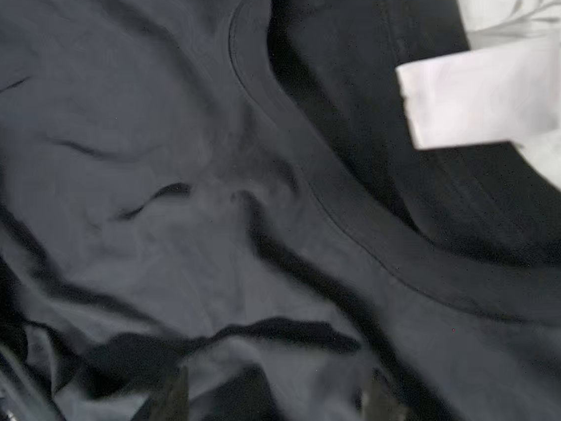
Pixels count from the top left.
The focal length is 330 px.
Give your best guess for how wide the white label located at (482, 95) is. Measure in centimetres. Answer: 3.3 centimetres
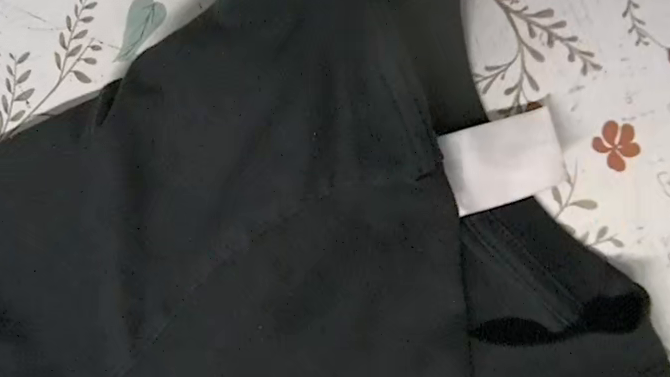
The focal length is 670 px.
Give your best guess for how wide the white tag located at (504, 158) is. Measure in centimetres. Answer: 3.0 centimetres
